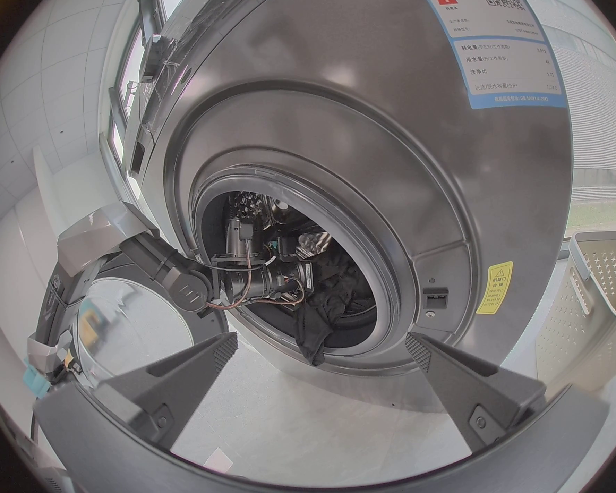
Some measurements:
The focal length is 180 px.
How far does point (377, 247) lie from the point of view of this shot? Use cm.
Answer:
13.1 cm
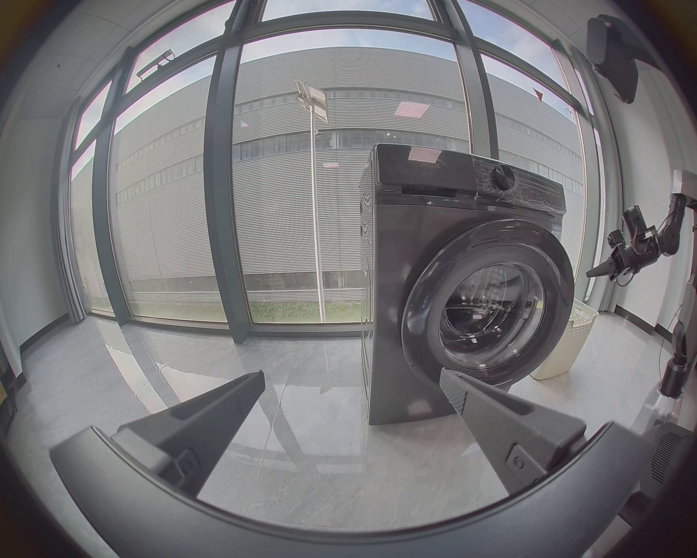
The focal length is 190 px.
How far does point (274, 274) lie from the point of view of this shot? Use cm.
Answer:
106.1 cm
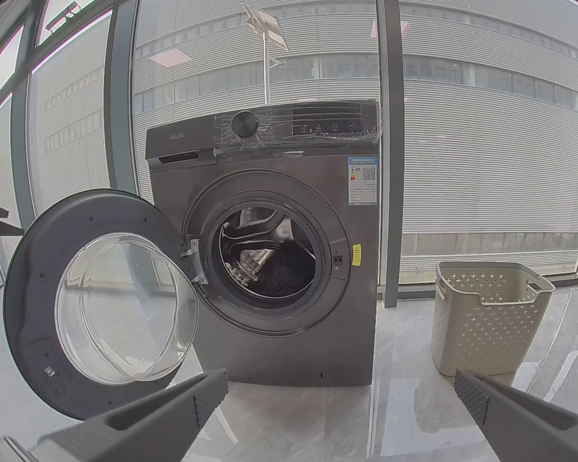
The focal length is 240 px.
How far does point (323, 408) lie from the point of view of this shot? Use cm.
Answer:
62.2 cm
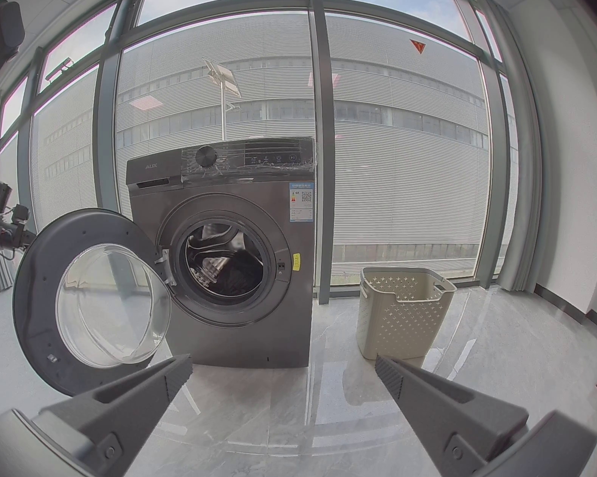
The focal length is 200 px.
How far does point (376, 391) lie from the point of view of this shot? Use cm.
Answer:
57.8 cm
